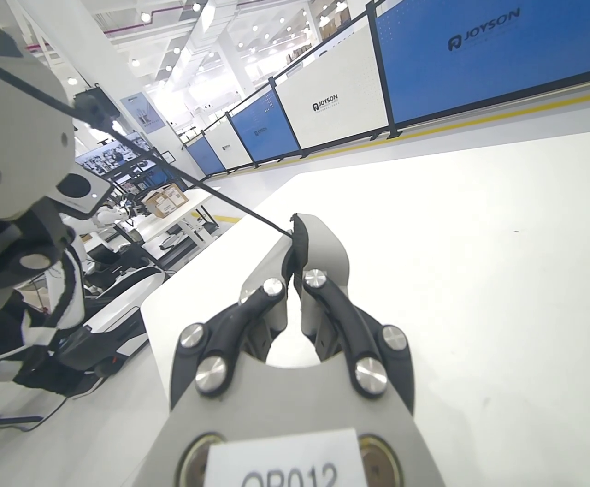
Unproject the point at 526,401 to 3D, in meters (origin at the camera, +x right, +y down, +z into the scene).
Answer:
(0.149, 0.111, 0.135)

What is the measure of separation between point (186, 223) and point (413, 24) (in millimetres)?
2297

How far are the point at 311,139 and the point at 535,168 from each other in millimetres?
2817

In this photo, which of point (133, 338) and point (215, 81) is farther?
point (215, 81)

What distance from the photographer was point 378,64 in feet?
6.216

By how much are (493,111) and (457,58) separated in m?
0.508

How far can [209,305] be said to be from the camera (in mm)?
357

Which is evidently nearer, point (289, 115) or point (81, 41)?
point (289, 115)

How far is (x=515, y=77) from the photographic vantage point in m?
1.495

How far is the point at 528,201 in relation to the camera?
0.809ft

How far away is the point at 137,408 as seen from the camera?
112.4 centimetres

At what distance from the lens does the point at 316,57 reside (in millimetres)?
2147

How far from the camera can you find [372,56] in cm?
187.7

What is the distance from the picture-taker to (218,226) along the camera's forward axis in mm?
2295

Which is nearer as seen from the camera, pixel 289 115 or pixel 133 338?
pixel 133 338

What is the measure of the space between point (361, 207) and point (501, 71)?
2.103m

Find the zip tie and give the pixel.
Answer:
(250, 211)

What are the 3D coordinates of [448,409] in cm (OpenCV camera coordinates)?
(10.6, 12.5, 14.7)
